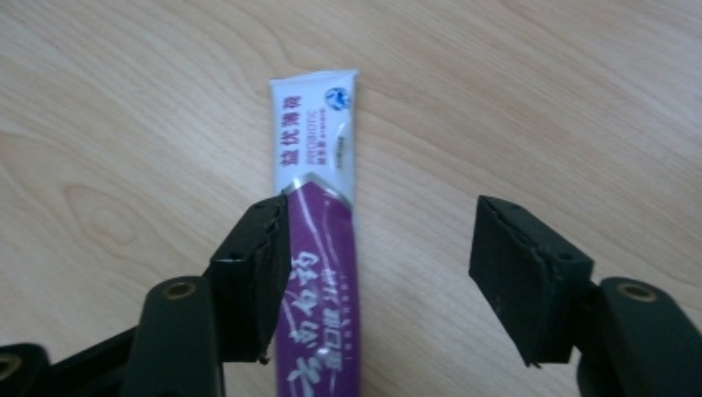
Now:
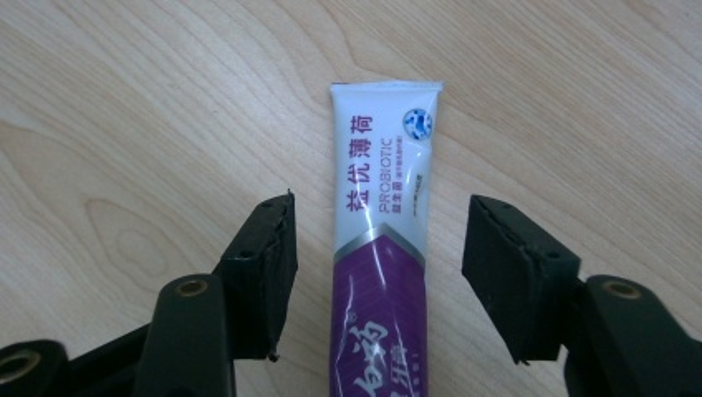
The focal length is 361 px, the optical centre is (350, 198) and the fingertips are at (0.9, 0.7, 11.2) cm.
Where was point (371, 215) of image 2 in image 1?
[301, 167]
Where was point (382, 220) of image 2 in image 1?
[309, 170]
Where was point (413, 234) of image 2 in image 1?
[337, 181]
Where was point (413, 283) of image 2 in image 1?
[340, 222]
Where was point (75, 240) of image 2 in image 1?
[54, 220]
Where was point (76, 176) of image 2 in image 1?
[57, 168]
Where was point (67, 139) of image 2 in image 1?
[50, 140]
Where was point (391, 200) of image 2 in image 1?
[316, 155]
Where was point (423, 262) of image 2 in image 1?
[349, 206]
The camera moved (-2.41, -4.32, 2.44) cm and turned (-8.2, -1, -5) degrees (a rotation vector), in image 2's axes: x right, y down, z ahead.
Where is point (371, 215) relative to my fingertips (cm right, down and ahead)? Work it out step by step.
Match in image 1: (301, 167)
Lens distortion: small
Corrected for the turn = (301, 167) rotated by (8.2, 1, 5) degrees = (312, 110)
Shift in y = 110 - 215 = -105 px
Pixels from centre = 110 - 198 = -88 px
Depth = (focal length * move down - pixels from centre * move ahead) / shift = (361 * (-4.32) - (-88) * 2.44) / (-105) = (-1559.52 - (-214.72)) / (-105) = -1344.8 / (-105) = 12.8 cm
Right of the camera = (x - centre x) * depth / focal length = (371 - 350) * 12.8 / 361 = 0.7 cm
Down from the camera = (y - centre y) * depth / focal length = (215 - 198) * 12.8 / 361 = 0.6 cm
From the fingertips = (right, down, depth) - fingertips = (0.7, 0.6, 12.8) - (0.9, 0.7, 11.2) = (-0.2, -0.1, 1.6) cm
Is that point where the fingertips would close? maybe
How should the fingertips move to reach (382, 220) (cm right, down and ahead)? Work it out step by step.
Match in image 1: (309, 170)
Lens distortion: small
Corrected for the turn = (309, 170) rotated by (8.2, 1, 5) degrees = (319, 114)
Shift in y = 114 - 220 = -106 px
Pixels from centre = 114 - 198 = -84 px
Depth = (focal length * move down - pixels from centre * move ahead) / shift = (361 * (-4.32) - (-84) * 2.44) / (-106) = (-1559.52 - (-204.96)) / (-106) = -1354.56 / (-106) = 12.8 cm
Right of the camera = (x - centre x) * depth / focal length = (382 - 350) * 12.8 / 361 = 1.1 cm
Down from the camera = (y - centre y) * depth / focal length = (220 - 198) * 12.8 / 361 = 0.8 cm
From the fingertips = (right, down, depth) - fingertips = (1.1, 0.8, 12.8) - (0.9, 0.7, 11.2) = (0.2, 0.1, 1.6) cm
Is that point where the fingertips would close? maybe
